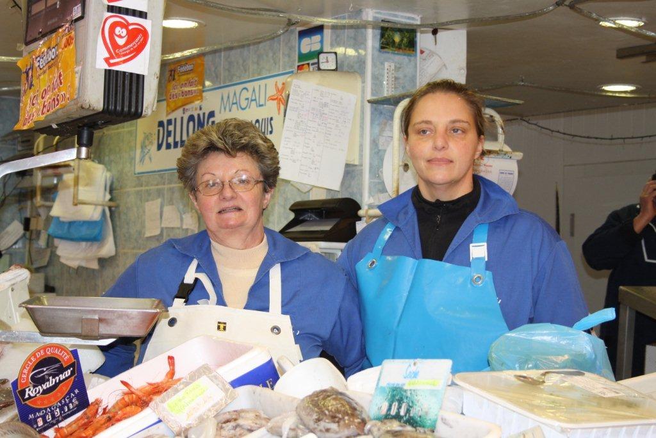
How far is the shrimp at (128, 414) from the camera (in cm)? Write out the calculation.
Edges: (112, 420), (144, 407)
Physical span ≈ 7.7 cm
Span in pixels = sqrt((144 - 112)^2 + (420 - 407)^2) = 35 px
Focal length ≈ 720 px
Distance = focal length * physical span / span in pixels = 720 * 7.7 / 35 = 158.4 cm
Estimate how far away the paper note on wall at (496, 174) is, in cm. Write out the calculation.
Edges: (475, 172), (518, 172)
Physical span ≈ 23.3 cm
Span in pixels = 518 - 475 = 43 px
Distance = focal length * physical span / span in pixels = 720 * 23.3 / 43 = 390.1 cm
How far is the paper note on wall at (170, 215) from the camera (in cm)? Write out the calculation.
Edges: (171, 205), (171, 228)
Physical span ≈ 17.8 cm
Span in pixels = 228 - 205 = 23 px
Distance = focal length * physical span / span in pixels = 720 * 17.8 / 23 = 557.2 cm
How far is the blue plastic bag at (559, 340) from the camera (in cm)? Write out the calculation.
Edges: (488, 357), (609, 358)
Physical span ≈ 28.8 cm
Span in pixels = sqrt((609 - 488)^2 + (358 - 357)^2) = 121 px
Distance = focal length * physical span / span in pixels = 720 * 28.8 / 121 = 171.4 cm
